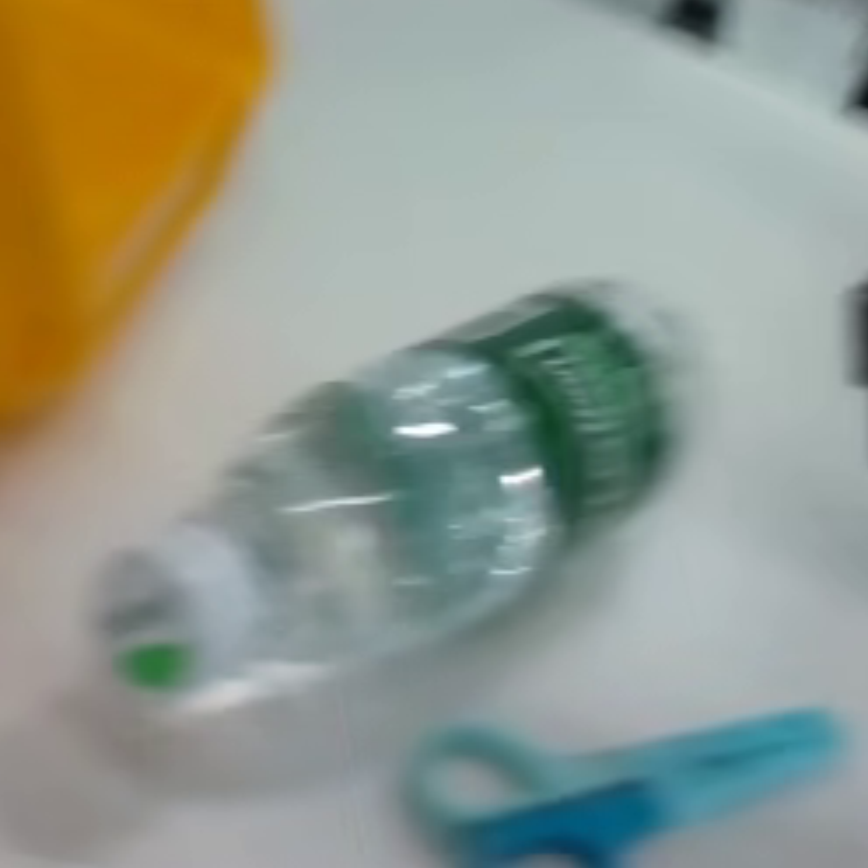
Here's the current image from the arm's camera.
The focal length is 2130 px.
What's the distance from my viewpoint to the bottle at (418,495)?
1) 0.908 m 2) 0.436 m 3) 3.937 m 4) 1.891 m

2) 0.436 m

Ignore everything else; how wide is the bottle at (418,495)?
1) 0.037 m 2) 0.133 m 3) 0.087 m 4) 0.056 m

4) 0.056 m

